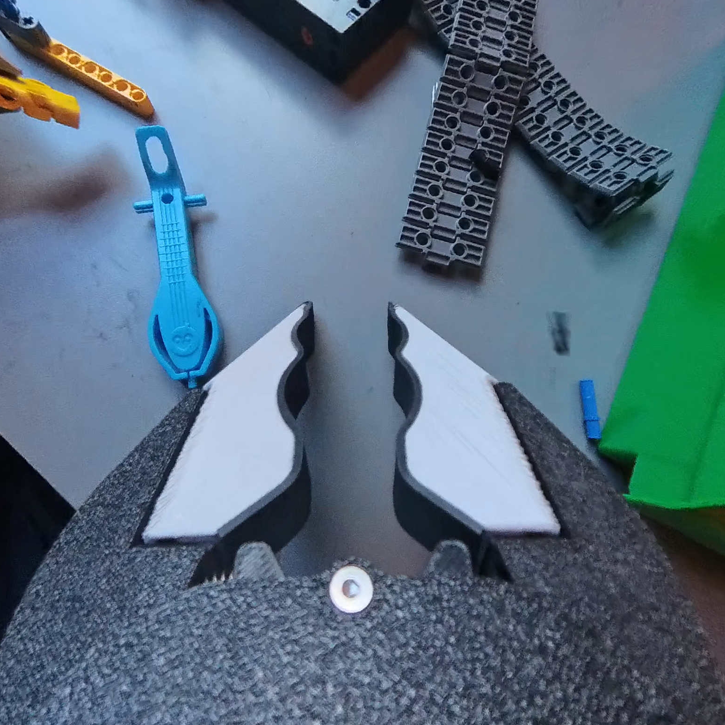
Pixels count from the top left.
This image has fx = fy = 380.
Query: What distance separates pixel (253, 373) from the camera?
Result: Its depth is about 99 mm.
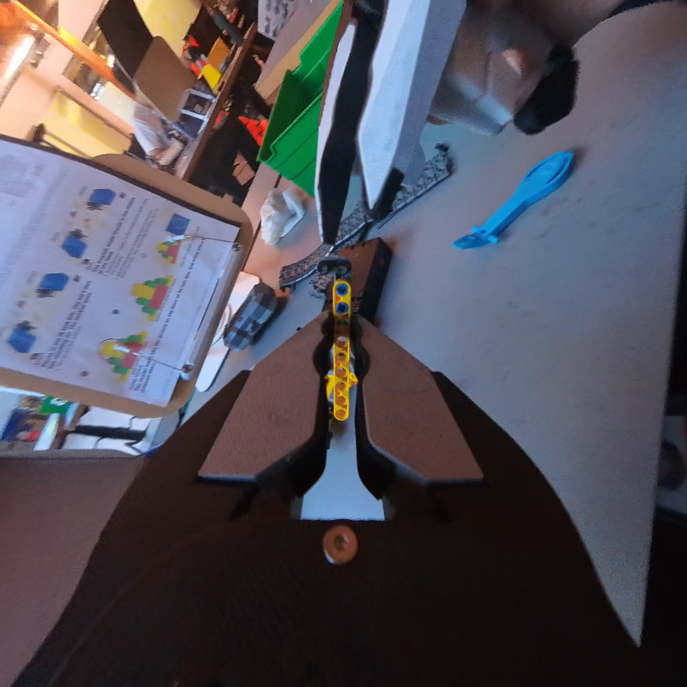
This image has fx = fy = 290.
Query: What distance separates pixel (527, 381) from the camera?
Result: Its depth is about 182 mm.
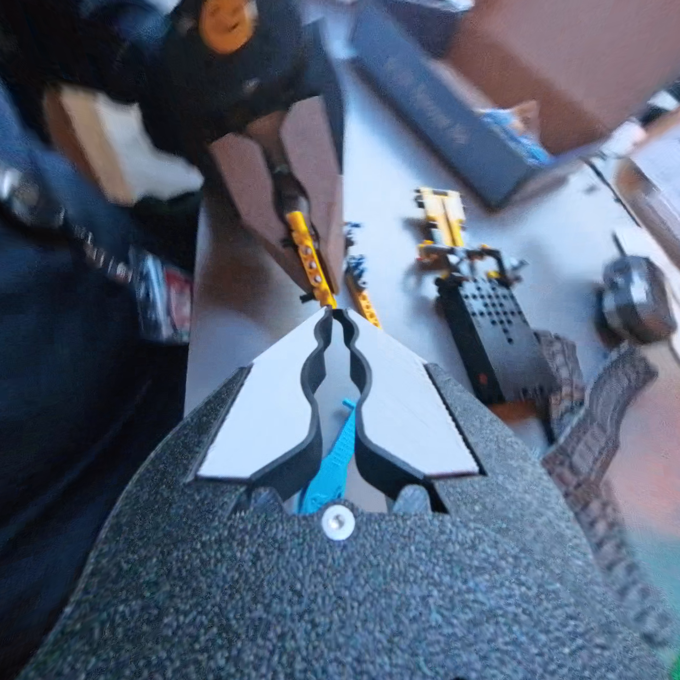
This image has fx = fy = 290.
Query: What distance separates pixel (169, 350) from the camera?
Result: Its depth is about 225 mm.
